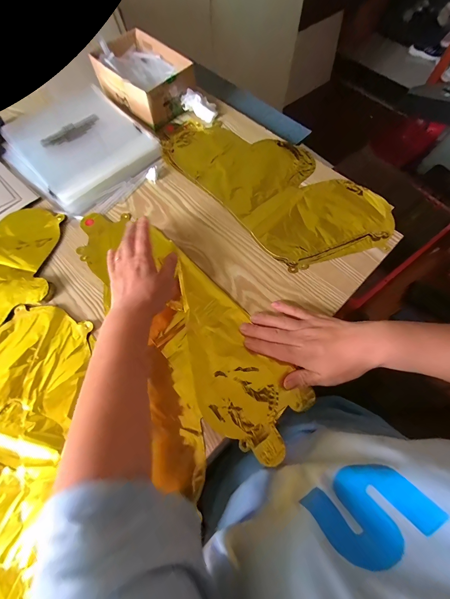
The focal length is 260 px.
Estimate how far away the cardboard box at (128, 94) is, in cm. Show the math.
Opposite edges: (92, 52), (181, 113)
Real size ≈ 22.1 cm
Size in pixels = sqrt((181 - 92)^2 + (113 - 52)^2) = 108 px
Distance = focal length * real size / size in pixels = 260 * 22.1 / 108 = 53.2 cm
